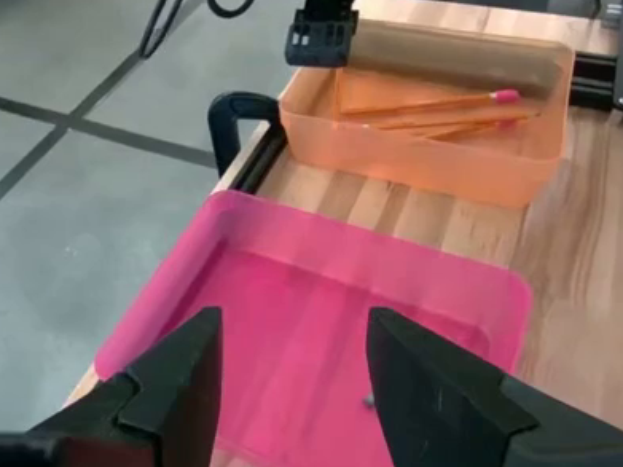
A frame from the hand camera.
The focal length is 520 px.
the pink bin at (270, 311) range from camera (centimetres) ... 43.5
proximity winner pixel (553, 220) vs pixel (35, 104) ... pixel (553, 220)
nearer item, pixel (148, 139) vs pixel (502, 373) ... pixel (502, 373)
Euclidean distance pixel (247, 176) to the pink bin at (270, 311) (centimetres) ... 15.8
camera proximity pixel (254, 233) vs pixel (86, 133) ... pixel (254, 233)
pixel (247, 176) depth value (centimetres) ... 52.8
